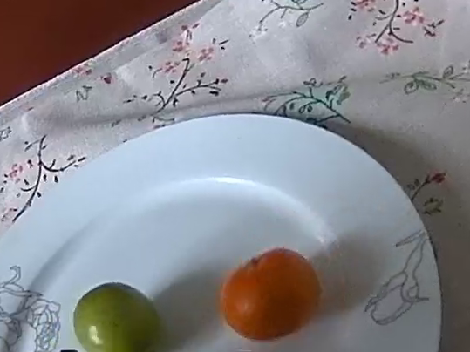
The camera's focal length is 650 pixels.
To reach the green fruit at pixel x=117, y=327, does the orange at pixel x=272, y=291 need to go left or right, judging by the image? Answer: left
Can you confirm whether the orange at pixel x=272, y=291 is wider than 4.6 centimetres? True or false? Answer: False
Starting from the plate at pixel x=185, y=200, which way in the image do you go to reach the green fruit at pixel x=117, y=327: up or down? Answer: down
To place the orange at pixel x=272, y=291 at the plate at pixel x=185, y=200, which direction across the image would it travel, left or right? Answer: left
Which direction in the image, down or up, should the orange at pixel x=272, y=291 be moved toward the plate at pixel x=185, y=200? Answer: up
